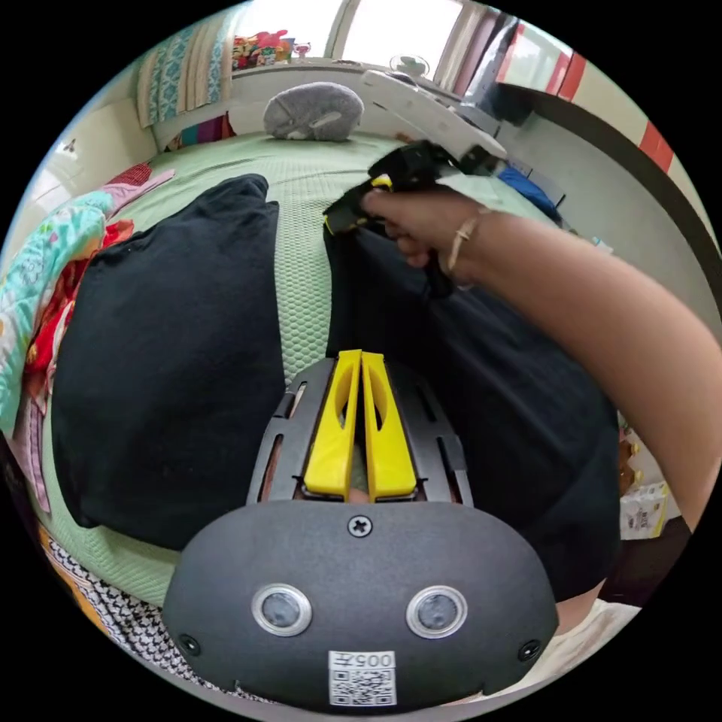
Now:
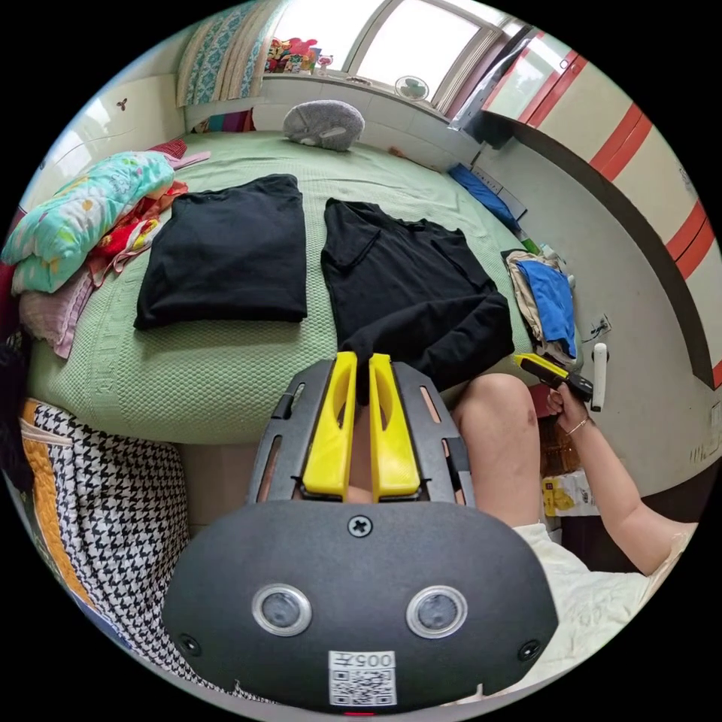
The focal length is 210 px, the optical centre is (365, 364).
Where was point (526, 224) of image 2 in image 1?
[566, 212]
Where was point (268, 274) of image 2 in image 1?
[200, 466]
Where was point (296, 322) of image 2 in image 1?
hidden
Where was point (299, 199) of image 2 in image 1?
[263, 217]
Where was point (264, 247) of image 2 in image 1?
[177, 382]
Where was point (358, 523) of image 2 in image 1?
on the gripper
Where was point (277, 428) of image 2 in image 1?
on the gripper
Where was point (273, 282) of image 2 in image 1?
[216, 485]
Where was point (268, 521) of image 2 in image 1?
on the gripper
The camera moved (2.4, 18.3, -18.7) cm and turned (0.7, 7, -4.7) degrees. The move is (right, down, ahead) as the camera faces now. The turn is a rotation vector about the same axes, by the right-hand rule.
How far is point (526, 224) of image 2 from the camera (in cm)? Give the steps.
Match in image 1: (566, 212)
Lens distortion: too large to triangulate
Depth ≈ 96.5 cm
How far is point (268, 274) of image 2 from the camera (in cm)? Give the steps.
Match in image 1: (200, 466)
Lens distortion: too large to triangulate
Depth ≈ 26.9 cm
